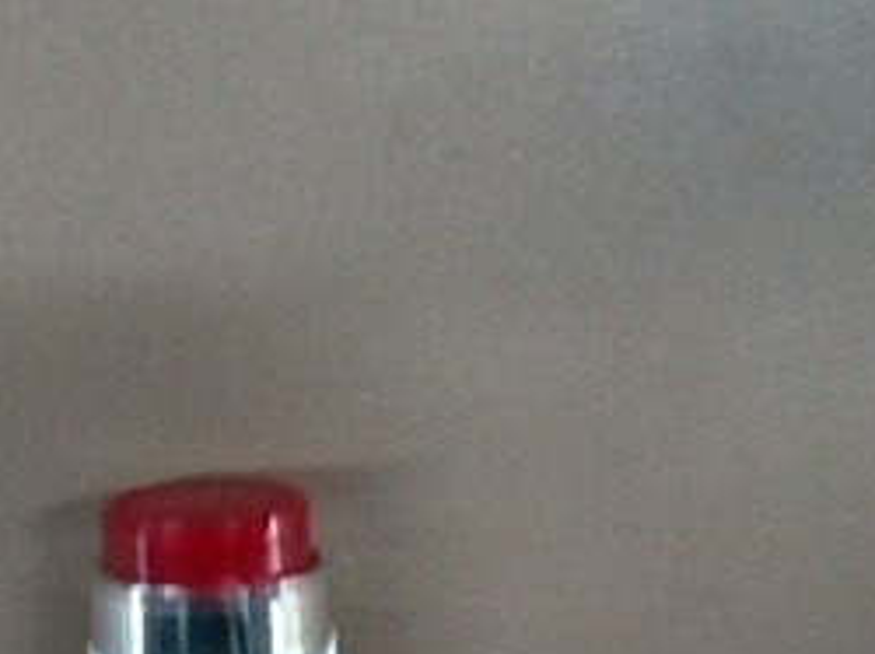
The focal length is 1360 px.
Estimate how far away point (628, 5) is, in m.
0.155
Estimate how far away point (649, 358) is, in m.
0.164
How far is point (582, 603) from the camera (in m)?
0.170
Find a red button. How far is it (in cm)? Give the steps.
Location: (215, 529)
Edges: (103, 533), (309, 533)
Size in pixels = 309 − 103 = 206 px
True size ≈ 2.2 cm
Depth = focal length × true size ÷ size in pixels = 1360 × 2.2 ÷ 206 = 14.5 cm
